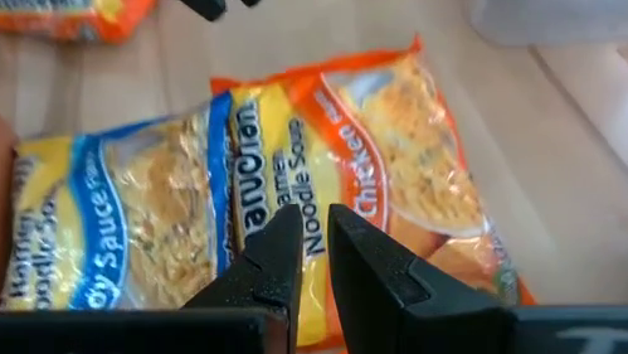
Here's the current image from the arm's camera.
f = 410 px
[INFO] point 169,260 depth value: 167 mm
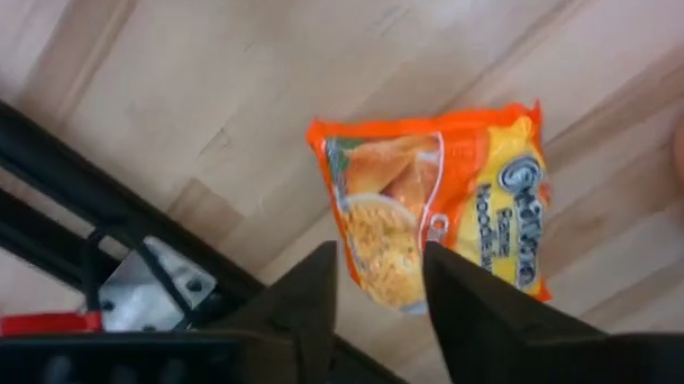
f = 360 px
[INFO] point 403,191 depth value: 176 mm
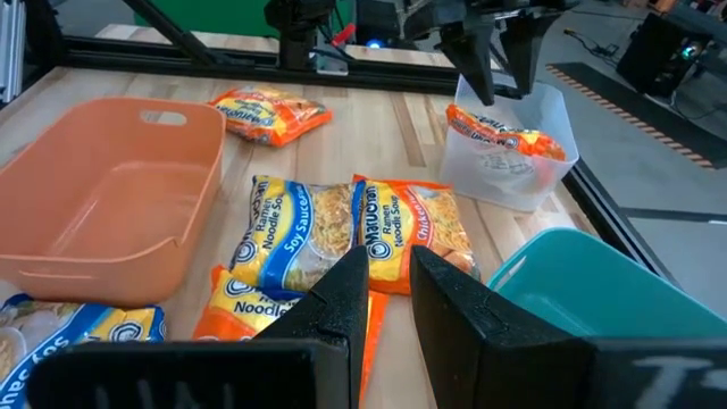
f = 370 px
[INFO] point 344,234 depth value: 340 mm
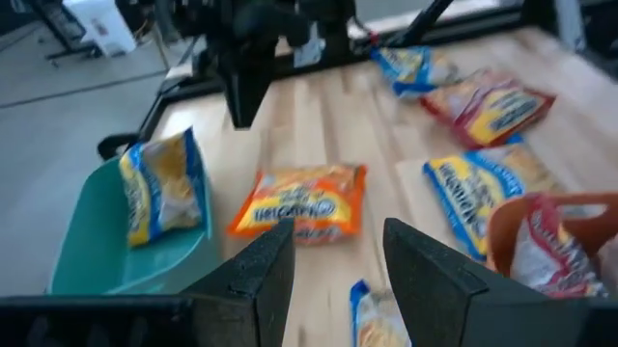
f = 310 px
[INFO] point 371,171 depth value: 403 mm
